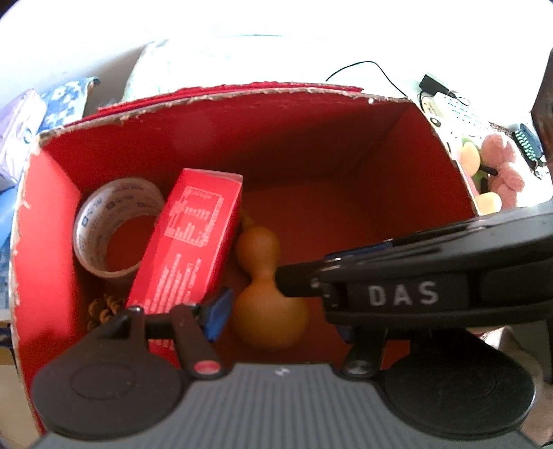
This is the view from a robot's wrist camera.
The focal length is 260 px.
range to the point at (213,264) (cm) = 14.6
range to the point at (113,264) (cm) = 20.5
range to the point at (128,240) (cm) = 21.6
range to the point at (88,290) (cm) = 15.7
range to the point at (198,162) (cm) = 19.5
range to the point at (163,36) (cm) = 36.1
